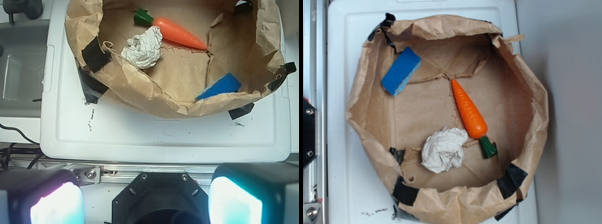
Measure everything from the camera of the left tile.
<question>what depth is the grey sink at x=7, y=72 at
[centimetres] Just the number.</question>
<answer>34.5</answer>
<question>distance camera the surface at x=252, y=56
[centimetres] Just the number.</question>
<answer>25.6</answer>
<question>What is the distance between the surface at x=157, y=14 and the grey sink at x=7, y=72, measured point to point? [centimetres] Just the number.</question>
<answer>32.6</answer>
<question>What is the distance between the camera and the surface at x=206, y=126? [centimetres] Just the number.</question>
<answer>28.0</answer>
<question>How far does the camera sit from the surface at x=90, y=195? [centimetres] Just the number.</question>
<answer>26.5</answer>
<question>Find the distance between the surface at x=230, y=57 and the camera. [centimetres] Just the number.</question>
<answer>29.5</answer>
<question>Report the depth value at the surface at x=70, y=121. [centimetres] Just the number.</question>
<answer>27.3</answer>
